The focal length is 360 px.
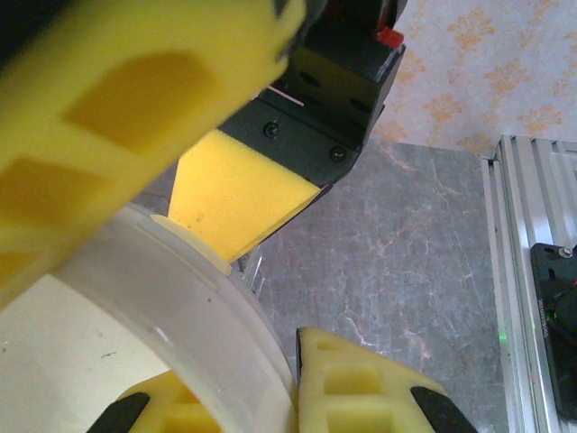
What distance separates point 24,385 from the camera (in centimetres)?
10.2

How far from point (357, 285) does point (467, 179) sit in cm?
25.0

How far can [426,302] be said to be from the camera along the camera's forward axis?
0.41 meters

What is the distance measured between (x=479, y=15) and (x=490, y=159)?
218mm

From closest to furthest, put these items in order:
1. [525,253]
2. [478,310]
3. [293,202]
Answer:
1. [293,202]
2. [478,310]
3. [525,253]

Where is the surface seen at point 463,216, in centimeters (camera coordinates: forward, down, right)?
(48.1, -0.2, 24.5)

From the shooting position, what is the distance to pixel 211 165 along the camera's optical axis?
130 millimetres

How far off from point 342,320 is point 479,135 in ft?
1.35

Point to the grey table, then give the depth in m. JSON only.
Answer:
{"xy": [415, 262], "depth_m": 0.439}

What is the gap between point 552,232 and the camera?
459 mm

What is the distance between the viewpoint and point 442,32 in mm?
485

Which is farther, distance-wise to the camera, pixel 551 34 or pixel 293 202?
pixel 551 34

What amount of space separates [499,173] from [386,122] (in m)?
0.20

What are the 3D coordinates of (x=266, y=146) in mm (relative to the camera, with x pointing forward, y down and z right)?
(128, -26, -6)

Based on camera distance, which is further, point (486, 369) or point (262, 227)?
point (486, 369)

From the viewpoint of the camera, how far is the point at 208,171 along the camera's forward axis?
0.427ft

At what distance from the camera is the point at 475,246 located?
449 mm

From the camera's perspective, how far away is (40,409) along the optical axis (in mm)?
105
